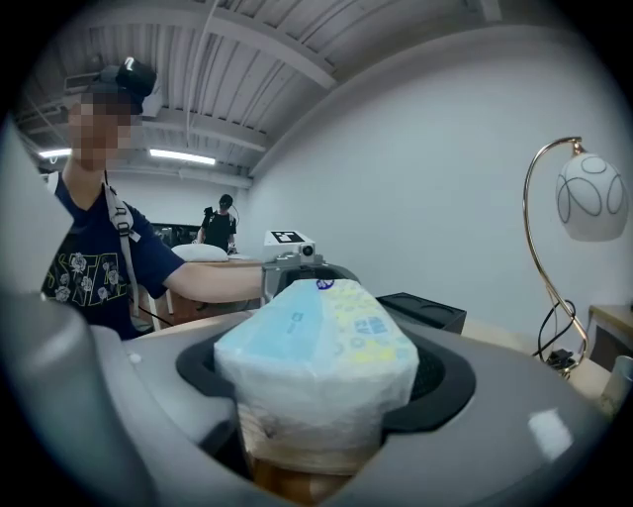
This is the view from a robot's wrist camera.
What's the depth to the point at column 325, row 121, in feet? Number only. 4.3
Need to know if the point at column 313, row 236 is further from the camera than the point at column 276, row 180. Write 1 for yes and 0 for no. 0
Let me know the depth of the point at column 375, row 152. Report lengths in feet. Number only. 3.1
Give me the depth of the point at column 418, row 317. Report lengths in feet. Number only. 0.9
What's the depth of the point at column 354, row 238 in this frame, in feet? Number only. 3.7
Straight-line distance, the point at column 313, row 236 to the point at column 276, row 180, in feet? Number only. 4.1
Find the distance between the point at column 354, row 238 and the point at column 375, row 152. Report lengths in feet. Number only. 2.2
